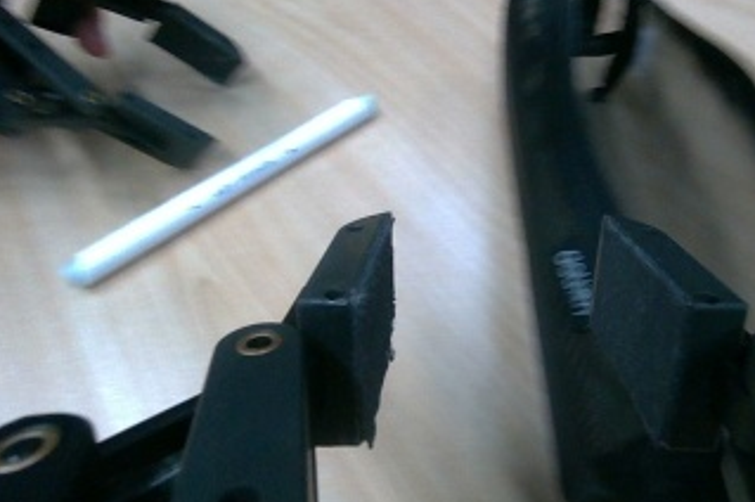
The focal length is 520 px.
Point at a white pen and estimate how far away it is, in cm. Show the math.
Location: (100, 259)
Edge pixels: (67, 279), (372, 96)
Size in the image = √((372 − 67)² + (279 − 96)²) = 356 px
Physical size ≈ 15.0 cm
Distance from the camera = focal length × physical size ÷ size in the image = 520 × 15.0 ÷ 356 = 21.9 cm
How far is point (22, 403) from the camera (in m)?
0.172
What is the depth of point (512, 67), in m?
0.192
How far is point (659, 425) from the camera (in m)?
0.078
